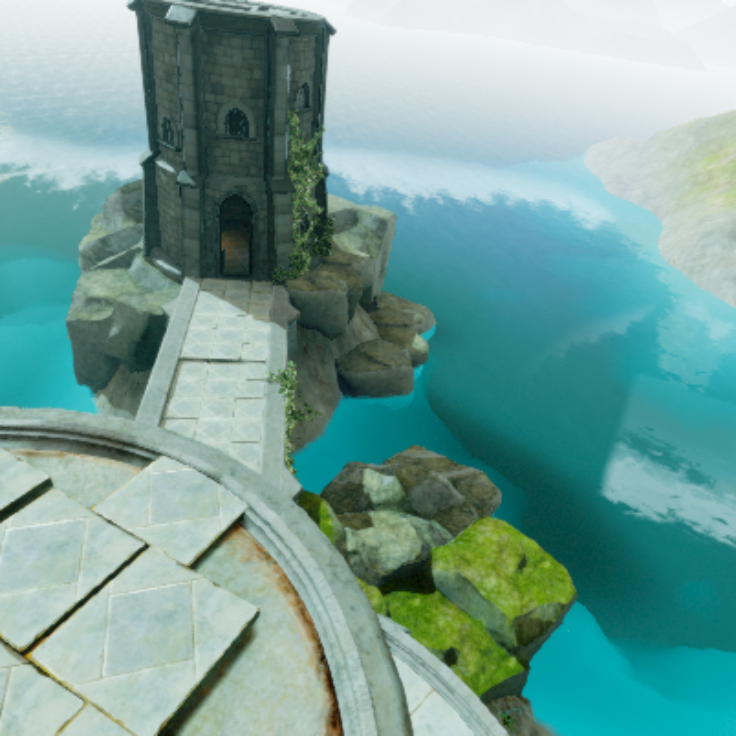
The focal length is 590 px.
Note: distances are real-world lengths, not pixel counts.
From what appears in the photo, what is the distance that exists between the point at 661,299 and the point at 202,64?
3798 cm

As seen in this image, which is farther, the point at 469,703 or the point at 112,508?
the point at 469,703

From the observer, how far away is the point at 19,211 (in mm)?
62303

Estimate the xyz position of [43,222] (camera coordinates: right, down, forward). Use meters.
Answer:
(-33.96, -15.42, 62.88)

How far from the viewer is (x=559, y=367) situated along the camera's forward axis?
43.2 m

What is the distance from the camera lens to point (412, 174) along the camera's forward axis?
256 ft

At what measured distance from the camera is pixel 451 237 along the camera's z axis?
67.0m

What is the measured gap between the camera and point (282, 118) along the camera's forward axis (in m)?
22.0

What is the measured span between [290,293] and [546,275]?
3555 centimetres

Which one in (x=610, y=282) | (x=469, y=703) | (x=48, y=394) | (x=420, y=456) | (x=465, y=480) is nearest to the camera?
(x=469, y=703)

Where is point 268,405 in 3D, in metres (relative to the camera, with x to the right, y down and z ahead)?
(-2.99, 1.11, 18.02)

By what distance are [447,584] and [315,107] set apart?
19118 millimetres

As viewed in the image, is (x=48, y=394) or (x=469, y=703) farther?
(x=48, y=394)

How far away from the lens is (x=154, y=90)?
22.9m

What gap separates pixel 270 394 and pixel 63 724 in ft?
50.5

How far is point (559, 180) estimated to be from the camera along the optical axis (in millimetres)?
69658

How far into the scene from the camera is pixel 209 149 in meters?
22.4

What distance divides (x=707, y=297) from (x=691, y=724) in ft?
109

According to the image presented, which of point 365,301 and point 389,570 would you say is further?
point 365,301

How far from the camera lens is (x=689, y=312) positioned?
42431 mm

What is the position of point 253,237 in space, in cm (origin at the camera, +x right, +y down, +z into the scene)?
(-469, -547, 2440)

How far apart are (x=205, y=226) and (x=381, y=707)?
22802 mm

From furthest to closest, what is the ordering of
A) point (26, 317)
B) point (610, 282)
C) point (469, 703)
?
point (610, 282) > point (26, 317) > point (469, 703)
